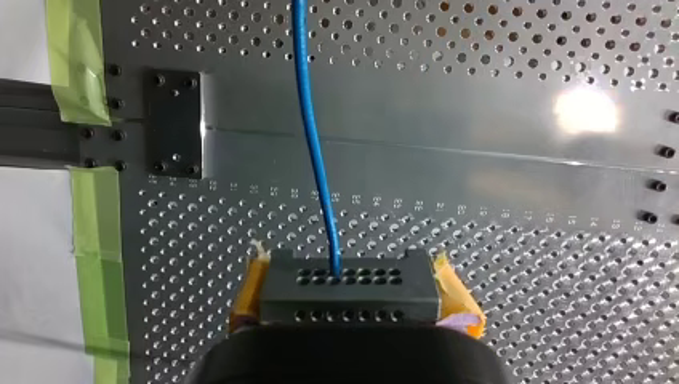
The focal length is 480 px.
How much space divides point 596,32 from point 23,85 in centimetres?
52.3

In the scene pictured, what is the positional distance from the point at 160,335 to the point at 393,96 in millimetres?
350

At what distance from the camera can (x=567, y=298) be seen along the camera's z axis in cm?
46.9

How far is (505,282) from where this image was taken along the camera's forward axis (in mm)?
470

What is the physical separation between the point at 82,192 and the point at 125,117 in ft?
0.30

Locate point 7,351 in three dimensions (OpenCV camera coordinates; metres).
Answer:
(-0.382, 0.167, 0.551)

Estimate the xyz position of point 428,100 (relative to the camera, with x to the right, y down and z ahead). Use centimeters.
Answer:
(7.7, -9.4, 42.8)

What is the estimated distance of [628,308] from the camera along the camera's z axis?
466mm

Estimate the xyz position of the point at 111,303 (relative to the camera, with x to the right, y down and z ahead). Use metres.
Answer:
(-0.245, 0.104, 0.516)

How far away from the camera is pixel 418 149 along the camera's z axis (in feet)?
1.45

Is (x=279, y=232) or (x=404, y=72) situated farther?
(x=279, y=232)

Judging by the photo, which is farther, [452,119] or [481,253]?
[481,253]

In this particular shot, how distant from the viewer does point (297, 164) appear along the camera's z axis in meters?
0.46

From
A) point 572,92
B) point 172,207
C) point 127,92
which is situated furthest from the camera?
point 172,207

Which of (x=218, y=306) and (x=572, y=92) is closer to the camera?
(x=572, y=92)

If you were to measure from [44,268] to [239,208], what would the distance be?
227mm

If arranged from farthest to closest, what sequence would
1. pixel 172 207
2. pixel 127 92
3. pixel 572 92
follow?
1. pixel 172 207
2. pixel 127 92
3. pixel 572 92

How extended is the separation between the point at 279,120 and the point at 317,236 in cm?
11.7

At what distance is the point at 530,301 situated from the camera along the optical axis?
47.6 cm

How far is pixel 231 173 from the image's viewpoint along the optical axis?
0.46 m

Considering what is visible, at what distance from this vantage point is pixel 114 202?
48.3 centimetres

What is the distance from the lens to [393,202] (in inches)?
18.02

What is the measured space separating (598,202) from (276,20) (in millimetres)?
332
